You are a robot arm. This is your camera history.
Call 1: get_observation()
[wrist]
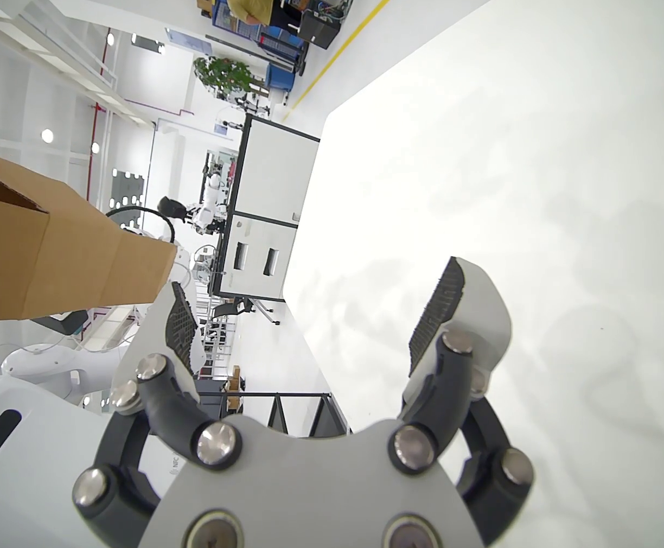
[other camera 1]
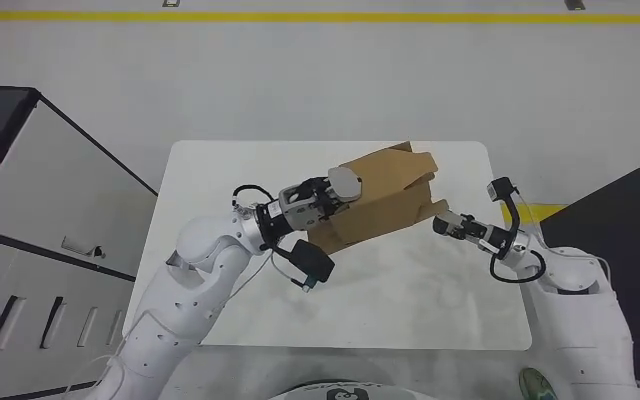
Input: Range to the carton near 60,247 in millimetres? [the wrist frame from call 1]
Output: 181
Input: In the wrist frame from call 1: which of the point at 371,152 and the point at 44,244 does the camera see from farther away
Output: point at 371,152
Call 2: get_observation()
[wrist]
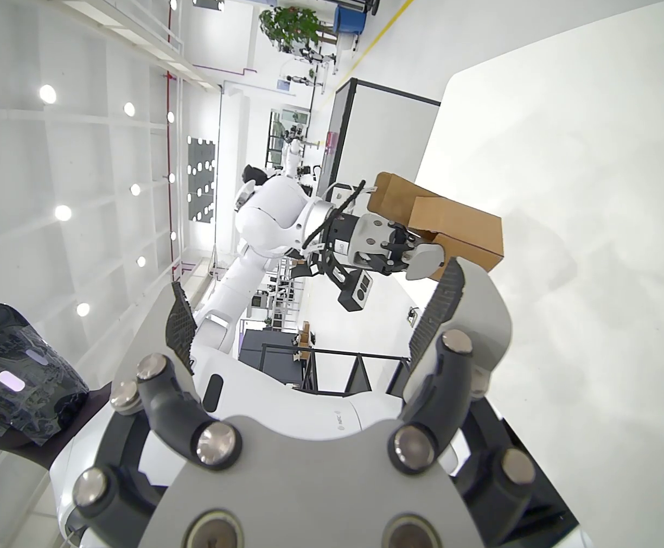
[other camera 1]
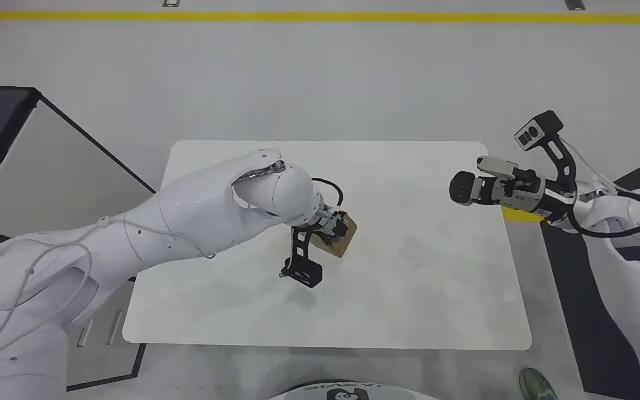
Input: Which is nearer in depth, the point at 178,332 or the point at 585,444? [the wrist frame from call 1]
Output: point at 178,332
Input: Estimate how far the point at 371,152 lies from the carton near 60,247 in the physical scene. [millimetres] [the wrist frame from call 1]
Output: 463
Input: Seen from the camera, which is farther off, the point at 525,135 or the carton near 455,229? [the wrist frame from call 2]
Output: point at 525,135
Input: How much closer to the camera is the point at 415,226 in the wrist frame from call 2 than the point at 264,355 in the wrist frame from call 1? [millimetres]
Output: 3283
